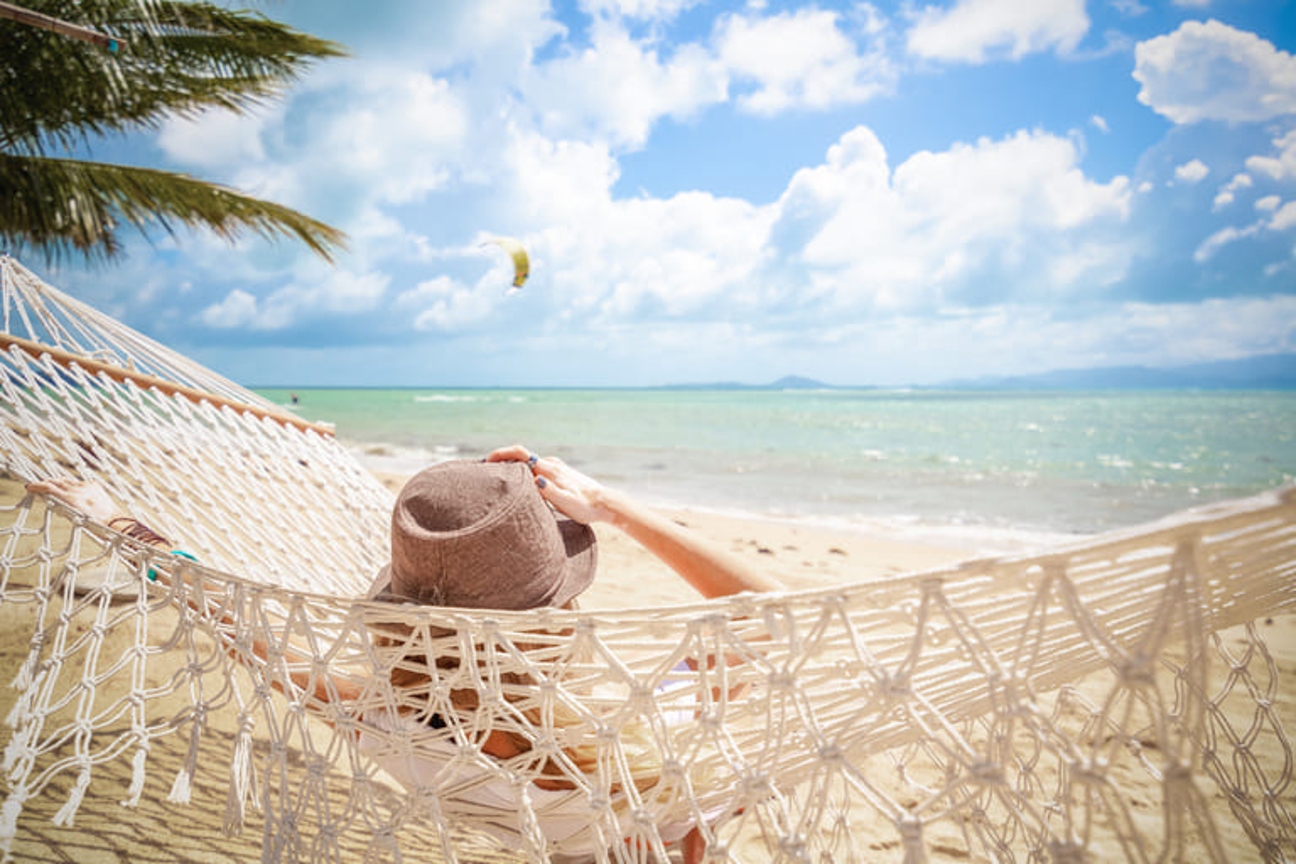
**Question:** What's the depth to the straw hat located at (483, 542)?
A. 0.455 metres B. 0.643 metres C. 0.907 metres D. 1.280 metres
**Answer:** C. 0.907 metres

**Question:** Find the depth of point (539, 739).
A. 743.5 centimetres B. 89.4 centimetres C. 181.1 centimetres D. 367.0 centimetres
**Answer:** B. 89.4 centimetres

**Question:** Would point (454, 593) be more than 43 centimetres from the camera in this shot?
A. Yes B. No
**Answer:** A. Yes

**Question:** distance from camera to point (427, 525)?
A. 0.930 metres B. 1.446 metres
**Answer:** A. 0.930 metres

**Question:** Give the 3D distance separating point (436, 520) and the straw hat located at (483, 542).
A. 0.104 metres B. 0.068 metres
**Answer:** B. 0.068 metres

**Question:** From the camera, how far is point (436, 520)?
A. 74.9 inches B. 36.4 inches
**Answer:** B. 36.4 inches

